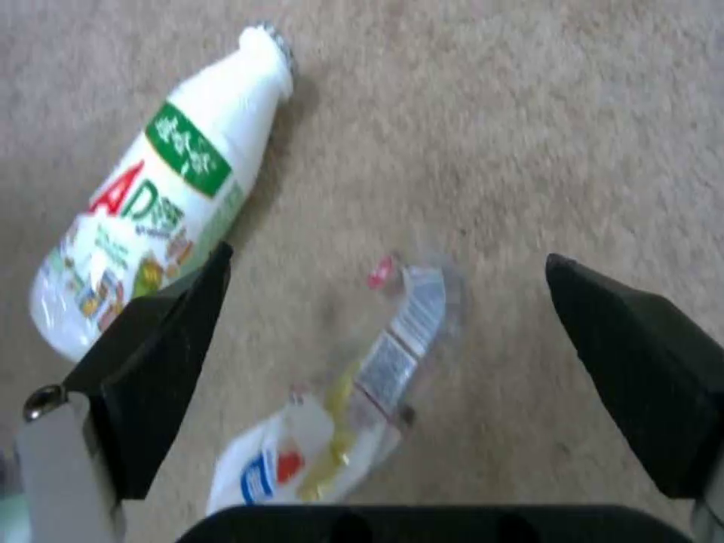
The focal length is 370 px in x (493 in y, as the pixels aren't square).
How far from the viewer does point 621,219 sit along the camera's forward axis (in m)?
0.18

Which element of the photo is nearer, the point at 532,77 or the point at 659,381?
the point at 659,381

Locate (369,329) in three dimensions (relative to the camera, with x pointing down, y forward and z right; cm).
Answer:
(2.1, 17.9, 0.3)

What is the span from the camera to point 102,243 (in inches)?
6.04

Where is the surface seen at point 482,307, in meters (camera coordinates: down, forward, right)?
(0.012, 0.175, 0.057)

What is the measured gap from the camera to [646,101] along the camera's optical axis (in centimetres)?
19.0

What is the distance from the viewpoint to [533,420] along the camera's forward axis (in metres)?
0.16

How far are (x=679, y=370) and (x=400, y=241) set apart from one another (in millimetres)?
126

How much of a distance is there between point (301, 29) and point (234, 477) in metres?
0.19

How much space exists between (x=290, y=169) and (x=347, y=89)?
4.9 centimetres

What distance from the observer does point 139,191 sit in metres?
0.16

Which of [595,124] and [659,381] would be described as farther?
[595,124]

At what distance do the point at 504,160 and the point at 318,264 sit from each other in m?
0.10

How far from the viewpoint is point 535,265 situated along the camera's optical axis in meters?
0.18

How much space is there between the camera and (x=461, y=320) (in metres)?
0.17

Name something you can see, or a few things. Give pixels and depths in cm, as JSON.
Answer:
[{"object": "small crumpled wrapper", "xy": [377, 392], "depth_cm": 16.1}, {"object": "green label", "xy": [188, 149], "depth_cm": 16.3}]

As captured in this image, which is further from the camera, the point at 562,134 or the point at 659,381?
the point at 562,134

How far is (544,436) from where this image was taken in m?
0.16
